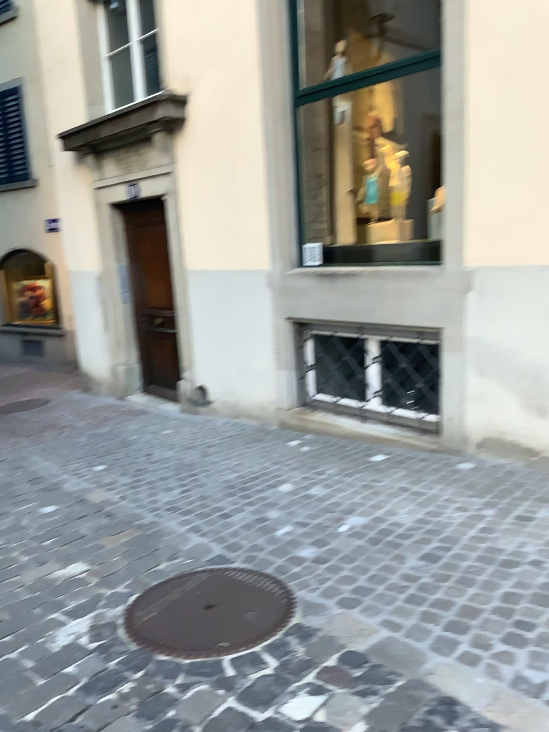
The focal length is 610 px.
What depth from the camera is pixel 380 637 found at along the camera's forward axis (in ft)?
7.54

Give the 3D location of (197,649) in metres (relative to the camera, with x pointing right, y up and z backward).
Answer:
(-0.29, -1.11, -2.32)

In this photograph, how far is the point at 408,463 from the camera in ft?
13.6

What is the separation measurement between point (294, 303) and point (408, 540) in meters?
2.43

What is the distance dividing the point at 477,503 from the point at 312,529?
926 millimetres

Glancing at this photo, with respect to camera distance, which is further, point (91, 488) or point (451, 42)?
point (91, 488)

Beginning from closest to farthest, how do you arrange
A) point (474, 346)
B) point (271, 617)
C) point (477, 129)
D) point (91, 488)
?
point (271, 617), point (477, 129), point (474, 346), point (91, 488)

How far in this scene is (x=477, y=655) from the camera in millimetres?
2137

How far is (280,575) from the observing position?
2871 millimetres

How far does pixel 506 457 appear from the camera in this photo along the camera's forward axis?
154 inches

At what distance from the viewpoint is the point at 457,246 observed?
3.83m

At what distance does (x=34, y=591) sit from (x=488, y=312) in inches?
117

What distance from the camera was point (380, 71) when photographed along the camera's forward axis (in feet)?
14.1

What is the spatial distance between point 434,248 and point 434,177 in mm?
461

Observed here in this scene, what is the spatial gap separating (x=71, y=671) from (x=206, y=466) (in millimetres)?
2422

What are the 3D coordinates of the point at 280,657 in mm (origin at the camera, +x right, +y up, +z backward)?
(25, -1099, -2234)

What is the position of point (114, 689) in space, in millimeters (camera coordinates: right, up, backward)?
(-549, -1145, -2105)

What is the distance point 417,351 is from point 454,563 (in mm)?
1837

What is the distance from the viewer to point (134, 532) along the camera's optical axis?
3.50 metres

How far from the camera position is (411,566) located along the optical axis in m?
2.78

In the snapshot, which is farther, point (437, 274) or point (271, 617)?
point (437, 274)

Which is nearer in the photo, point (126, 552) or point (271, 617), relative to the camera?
point (271, 617)

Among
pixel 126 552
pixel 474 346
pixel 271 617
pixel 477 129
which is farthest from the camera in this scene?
pixel 474 346
